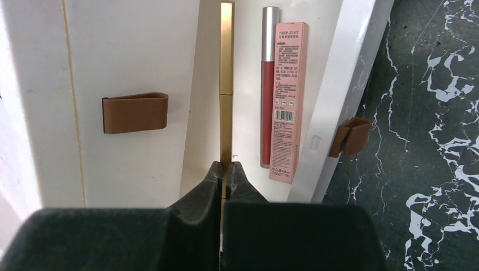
### Do you know how wide the tall pink cardboard box is (centimetres)? Roughly is fine. Just the number.
2

### Give me a length estimate for the tall pink cardboard box. Report lengths in centimetres. Roughly is fine. Just the number.
13

### hey which is further back, the slim gold stick or the red lip gloss tube
red lip gloss tube

